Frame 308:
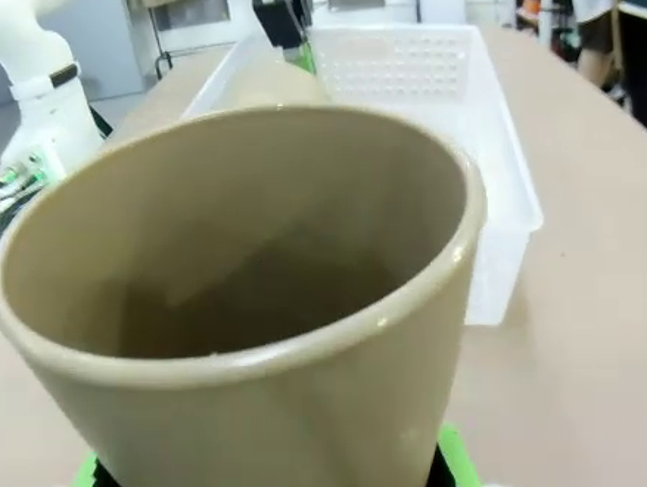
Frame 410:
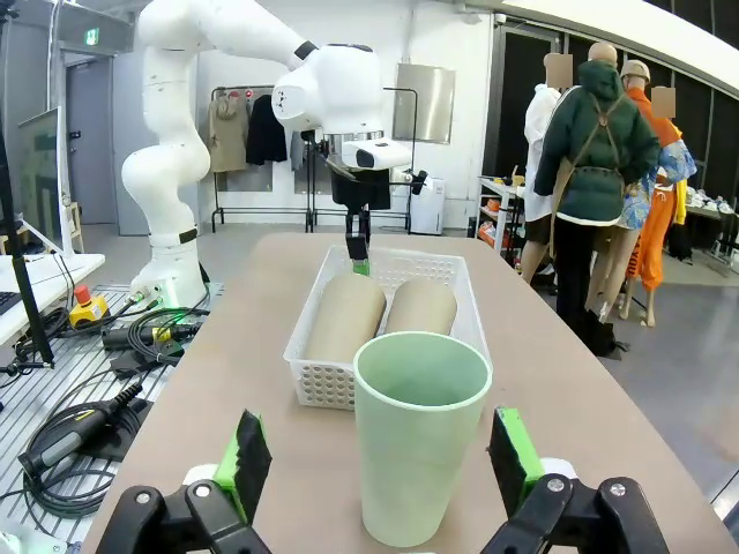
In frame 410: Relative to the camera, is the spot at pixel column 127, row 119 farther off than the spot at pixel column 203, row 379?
Yes
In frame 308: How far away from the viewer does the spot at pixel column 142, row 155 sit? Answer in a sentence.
By my estimate, the spot at pixel column 142, row 155 is 10.9 cm from the camera.
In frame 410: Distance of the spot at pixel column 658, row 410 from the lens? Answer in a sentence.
The range from the camera to the spot at pixel column 658, row 410 is 171.6 cm.
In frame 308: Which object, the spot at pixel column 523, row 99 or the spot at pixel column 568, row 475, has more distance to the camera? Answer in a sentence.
Of the spot at pixel column 523, row 99 and the spot at pixel column 568, row 475, the one with the larger depth is the spot at pixel column 523, row 99.
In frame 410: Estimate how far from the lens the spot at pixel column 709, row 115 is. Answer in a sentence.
Seen from the camera, the spot at pixel column 709, row 115 lies at a depth of 383.8 cm.
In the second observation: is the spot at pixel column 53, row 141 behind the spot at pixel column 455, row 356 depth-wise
Yes
